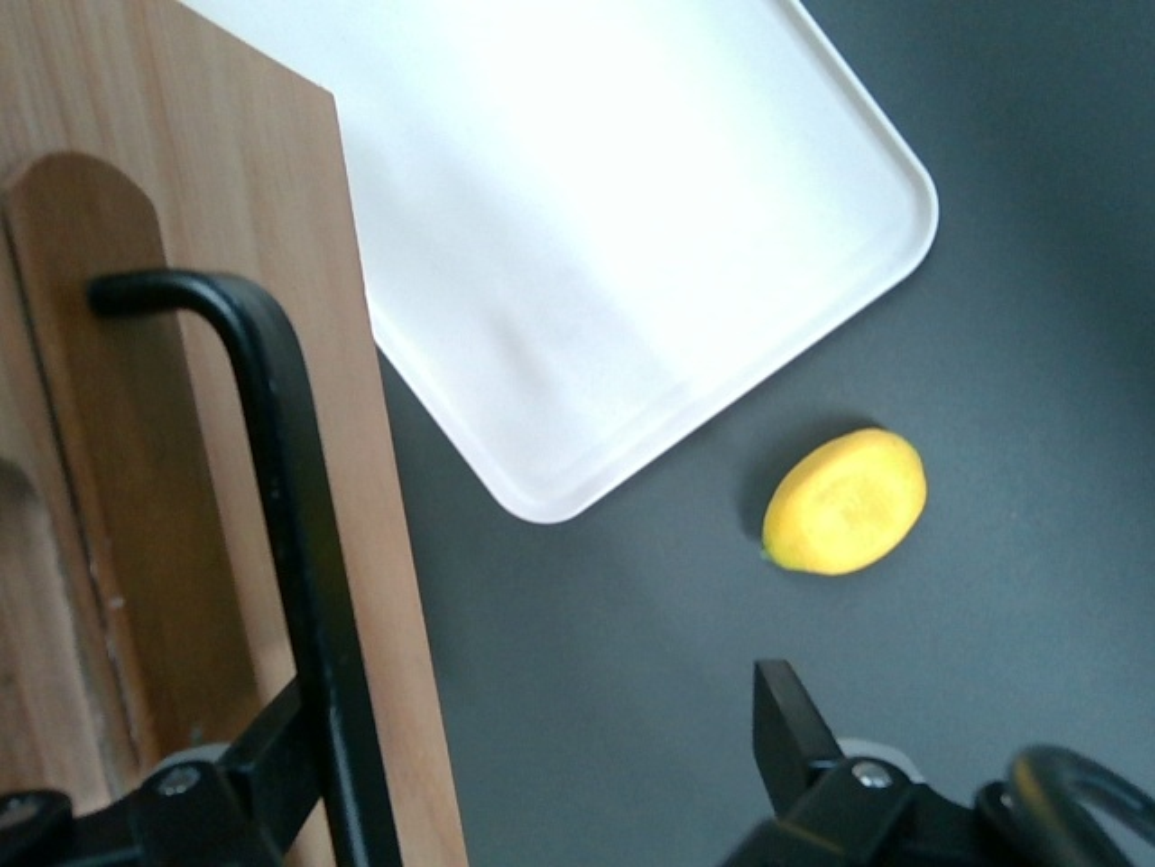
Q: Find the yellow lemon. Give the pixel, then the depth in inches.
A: (845, 504), 13.0 inches
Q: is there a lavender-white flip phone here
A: no
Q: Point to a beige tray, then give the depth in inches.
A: (596, 217), 14.2 inches
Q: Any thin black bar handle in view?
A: yes
